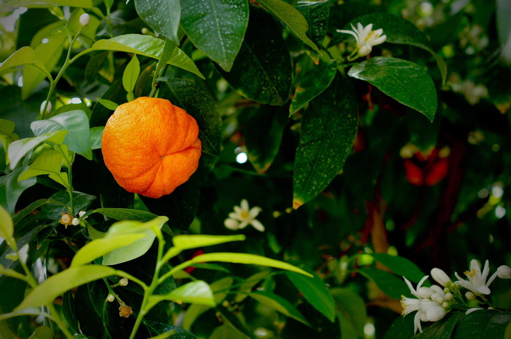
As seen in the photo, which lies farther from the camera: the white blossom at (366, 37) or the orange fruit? Looks like the white blossom.
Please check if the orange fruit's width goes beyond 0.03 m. Yes.
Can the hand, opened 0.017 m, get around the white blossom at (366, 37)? No.
